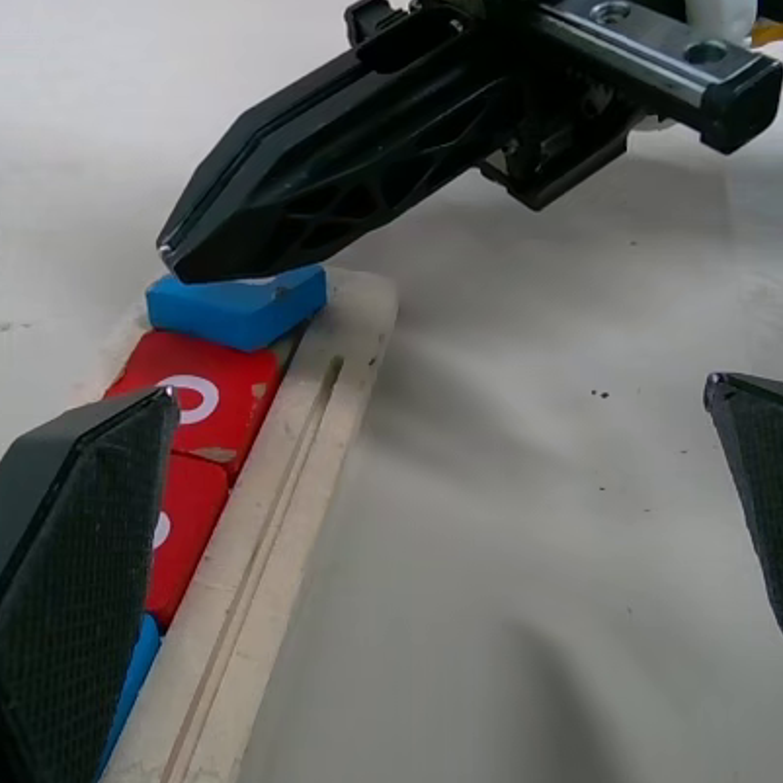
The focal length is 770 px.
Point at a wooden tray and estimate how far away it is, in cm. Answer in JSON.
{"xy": [321, 465], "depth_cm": 15.8}
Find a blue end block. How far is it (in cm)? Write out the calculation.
Position in the image: (237, 305)
Endpoints: (149, 318), (324, 304)
Apparent size = sqrt((324 - 149)^2 + (318 - 304)^2) = 176 px
Actual size: about 4.0 cm
Distance from the camera = focal length * actual size / apparent size = 770 * 4.0 / 176 = 17.5 cm
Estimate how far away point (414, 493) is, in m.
0.162
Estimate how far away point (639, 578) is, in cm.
14.9
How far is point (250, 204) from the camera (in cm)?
14.1
